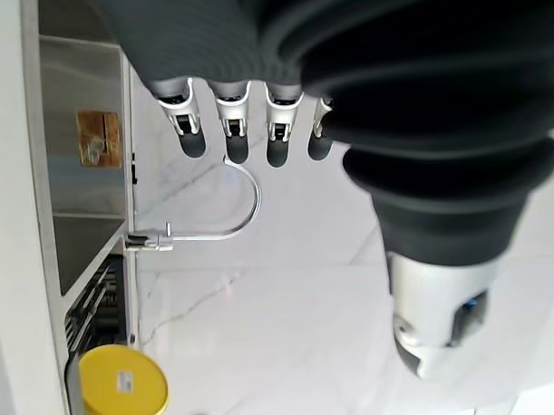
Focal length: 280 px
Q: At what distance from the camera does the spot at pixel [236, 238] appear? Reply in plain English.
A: The camera is separated from the spot at pixel [236, 238] by 821 mm.
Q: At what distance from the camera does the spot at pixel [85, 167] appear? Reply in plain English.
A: The camera is separated from the spot at pixel [85, 167] by 583 mm.
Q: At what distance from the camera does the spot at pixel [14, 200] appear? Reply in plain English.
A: The camera is separated from the spot at pixel [14, 200] by 220 mm.
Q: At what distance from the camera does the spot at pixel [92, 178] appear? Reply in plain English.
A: The camera is separated from the spot at pixel [92, 178] by 590 mm.
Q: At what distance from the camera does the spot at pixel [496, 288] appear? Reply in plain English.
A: The camera is separated from the spot at pixel [496, 288] by 1160 mm.
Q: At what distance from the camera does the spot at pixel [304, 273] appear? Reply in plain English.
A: The camera is separated from the spot at pixel [304, 273] by 902 mm.
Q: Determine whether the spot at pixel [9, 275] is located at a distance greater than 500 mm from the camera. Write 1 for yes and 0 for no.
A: 0
